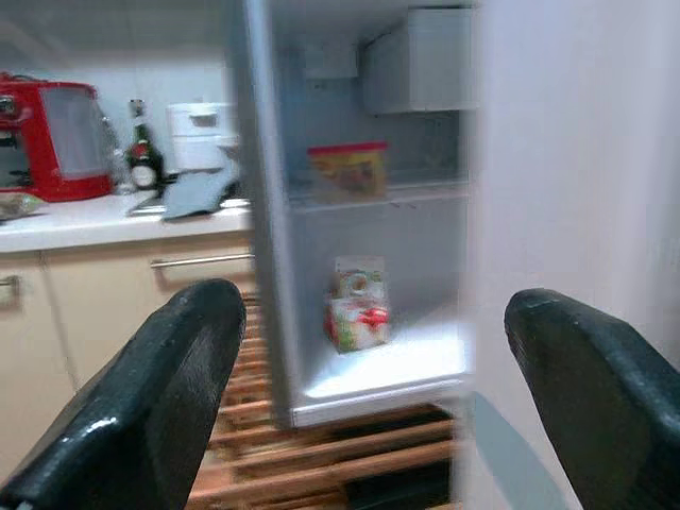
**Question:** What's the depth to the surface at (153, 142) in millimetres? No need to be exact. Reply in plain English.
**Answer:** Its depth is about 1203 mm.

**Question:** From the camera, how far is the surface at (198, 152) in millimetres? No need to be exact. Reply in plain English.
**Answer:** 1118 mm from the camera.

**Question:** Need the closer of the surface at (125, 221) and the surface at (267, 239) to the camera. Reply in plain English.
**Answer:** The surface at (267, 239) is closer.

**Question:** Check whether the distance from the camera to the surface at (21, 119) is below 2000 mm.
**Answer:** Yes.

